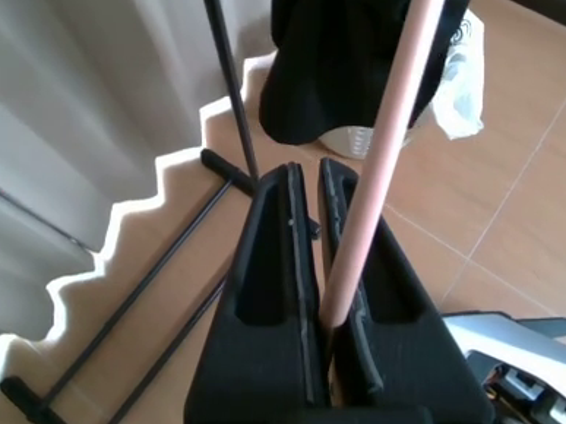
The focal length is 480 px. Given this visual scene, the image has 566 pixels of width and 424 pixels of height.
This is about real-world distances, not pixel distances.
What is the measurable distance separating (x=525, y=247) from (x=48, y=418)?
4.121ft

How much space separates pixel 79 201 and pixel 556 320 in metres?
1.04

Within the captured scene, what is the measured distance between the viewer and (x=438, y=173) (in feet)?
4.39

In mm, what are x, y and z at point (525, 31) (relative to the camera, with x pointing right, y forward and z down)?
(756, 1497, -565)

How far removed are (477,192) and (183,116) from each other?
814 mm

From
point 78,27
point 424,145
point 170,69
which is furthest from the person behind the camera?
point 424,145

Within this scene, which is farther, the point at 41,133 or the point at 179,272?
the point at 179,272

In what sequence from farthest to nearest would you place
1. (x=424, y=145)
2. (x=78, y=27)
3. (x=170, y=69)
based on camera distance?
1. (x=424, y=145)
2. (x=170, y=69)
3. (x=78, y=27)

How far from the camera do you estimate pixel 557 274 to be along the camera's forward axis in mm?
1225

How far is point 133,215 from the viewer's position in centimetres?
132.7

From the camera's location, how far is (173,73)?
111.8 centimetres

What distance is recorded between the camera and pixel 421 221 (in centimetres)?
128.9

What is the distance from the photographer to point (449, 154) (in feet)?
4.45

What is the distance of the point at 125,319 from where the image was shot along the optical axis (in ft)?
4.03

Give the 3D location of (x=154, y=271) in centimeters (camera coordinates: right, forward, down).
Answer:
(-34.0, 125.8, 15.5)

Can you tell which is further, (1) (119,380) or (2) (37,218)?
(1) (119,380)

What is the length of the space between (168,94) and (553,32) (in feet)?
3.95

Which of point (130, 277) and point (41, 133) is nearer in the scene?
point (41, 133)

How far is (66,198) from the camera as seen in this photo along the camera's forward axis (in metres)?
1.04

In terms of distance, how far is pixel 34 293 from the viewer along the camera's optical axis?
1.13m

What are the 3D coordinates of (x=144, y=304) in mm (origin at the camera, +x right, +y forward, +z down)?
(-362, 1238, 239)

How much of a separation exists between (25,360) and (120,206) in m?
0.46

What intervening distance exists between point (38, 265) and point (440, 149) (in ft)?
3.56
